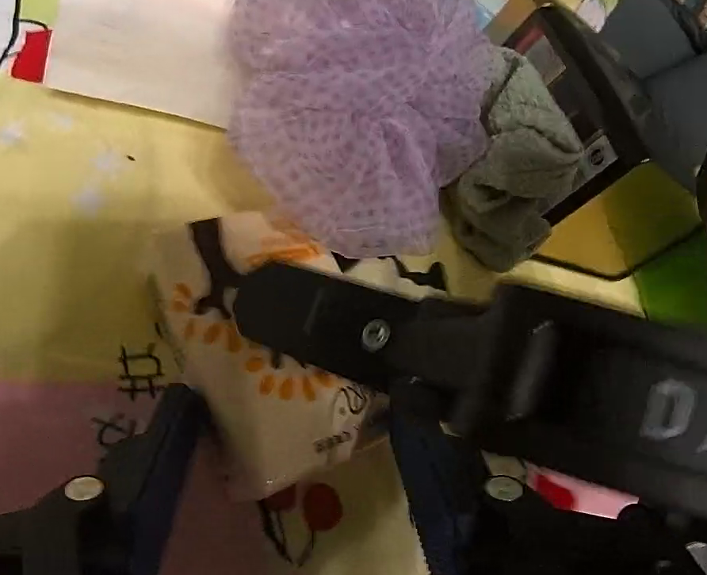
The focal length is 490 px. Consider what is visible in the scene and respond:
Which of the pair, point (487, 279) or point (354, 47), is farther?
point (487, 279)

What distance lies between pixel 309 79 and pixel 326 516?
0.12 meters

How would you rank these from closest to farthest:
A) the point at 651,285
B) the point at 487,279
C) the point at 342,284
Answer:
1. the point at 342,284
2. the point at 487,279
3. the point at 651,285

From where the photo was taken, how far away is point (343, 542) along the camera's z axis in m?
0.13

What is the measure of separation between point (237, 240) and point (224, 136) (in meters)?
0.07

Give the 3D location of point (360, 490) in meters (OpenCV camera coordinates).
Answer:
(0.003, 0.062, 0.140)

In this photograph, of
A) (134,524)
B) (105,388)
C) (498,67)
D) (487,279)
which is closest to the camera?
(134,524)

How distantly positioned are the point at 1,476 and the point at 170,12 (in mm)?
142

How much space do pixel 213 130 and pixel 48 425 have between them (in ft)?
0.40

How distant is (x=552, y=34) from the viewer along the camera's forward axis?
231 mm

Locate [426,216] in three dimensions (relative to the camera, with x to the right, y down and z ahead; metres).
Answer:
(0.023, -0.022, 0.153)

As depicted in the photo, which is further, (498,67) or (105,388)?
(498,67)

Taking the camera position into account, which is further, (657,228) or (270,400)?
(657,228)

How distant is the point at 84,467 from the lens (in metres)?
0.10

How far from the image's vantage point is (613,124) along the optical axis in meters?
0.20

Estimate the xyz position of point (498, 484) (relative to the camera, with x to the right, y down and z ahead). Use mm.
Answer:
(27, 36, 82)

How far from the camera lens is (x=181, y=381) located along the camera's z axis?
128mm

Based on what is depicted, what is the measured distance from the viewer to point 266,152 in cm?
12.3

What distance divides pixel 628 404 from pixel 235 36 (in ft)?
0.47

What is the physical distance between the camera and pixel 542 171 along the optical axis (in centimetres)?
17.8

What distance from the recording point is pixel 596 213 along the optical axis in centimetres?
22.3

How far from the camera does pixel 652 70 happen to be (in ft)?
2.58

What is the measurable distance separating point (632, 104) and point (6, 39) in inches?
11.56
